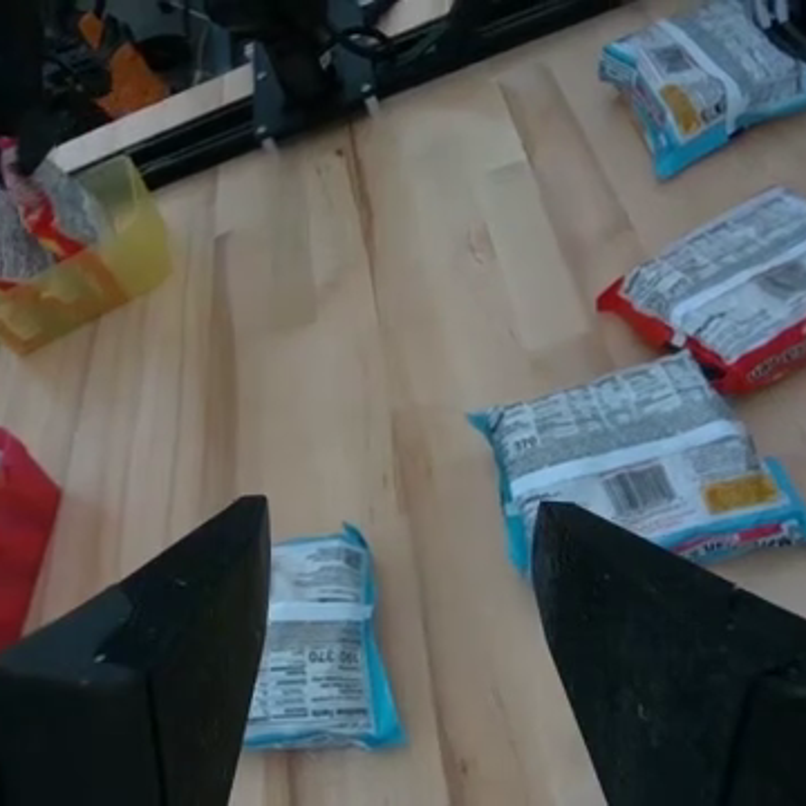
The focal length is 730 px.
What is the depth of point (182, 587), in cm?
7.5
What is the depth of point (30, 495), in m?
0.505
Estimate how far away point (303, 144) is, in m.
0.709
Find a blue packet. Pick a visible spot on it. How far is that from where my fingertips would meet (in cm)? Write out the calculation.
Where the fingertips would meet: pixel (415, 537), depth ≈ 11.0 cm
Blue packet: pixel (321, 706), depth ≈ 35.0 cm
Forward = object depth − fingertip depth = 35.0 − 11.0 = 24.0 cm
Right of the fingertips ≈ -2.3 cm
Down from the fingertips ≈ 12.4 cm
Straight-line distance = √(forward² + right² + down²) = √(24.0² + (-2.3)² + 12.4²) = 27.1 cm
